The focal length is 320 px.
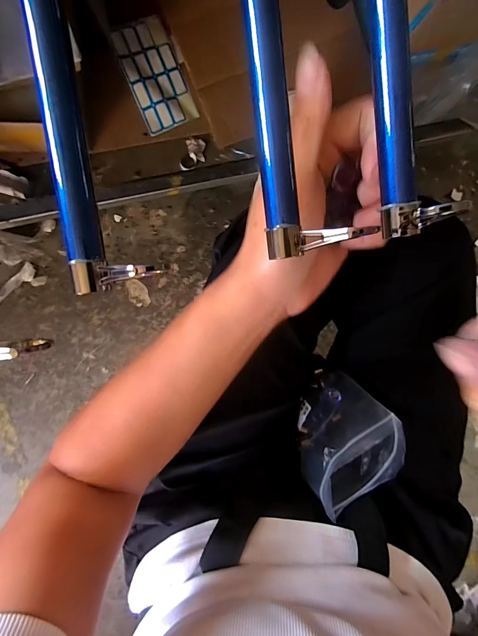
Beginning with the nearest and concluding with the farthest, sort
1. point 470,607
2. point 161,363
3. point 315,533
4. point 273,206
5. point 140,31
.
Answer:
point 273,206 → point 161,363 → point 315,533 → point 140,31 → point 470,607

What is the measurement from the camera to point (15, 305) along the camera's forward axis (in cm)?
86.4

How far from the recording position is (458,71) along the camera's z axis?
2.377 feet

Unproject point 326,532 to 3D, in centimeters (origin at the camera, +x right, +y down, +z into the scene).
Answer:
(7.7, 18.8, 28.1)

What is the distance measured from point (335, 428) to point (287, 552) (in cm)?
13.1

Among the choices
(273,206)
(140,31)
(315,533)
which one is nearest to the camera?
(273,206)

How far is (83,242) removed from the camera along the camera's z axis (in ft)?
0.355

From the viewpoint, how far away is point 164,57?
2.240ft

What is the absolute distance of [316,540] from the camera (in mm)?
275

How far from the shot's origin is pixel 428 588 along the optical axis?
0.301 metres

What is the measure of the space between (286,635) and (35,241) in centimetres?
94.3

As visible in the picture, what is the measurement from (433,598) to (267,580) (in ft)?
0.607

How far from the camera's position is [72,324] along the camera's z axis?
90.0 centimetres

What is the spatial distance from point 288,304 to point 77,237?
12.3cm

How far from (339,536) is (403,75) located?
1.076 feet

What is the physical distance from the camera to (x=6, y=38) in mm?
528

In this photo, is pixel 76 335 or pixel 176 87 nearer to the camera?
pixel 176 87

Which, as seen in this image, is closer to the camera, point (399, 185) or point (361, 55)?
point (399, 185)

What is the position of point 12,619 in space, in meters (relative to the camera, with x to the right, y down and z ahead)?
(-0.107, 0.143, 0.152)

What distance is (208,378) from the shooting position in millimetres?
221

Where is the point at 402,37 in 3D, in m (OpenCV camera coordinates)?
(0.055, -0.094, 0.108)

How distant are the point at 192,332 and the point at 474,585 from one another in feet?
4.935
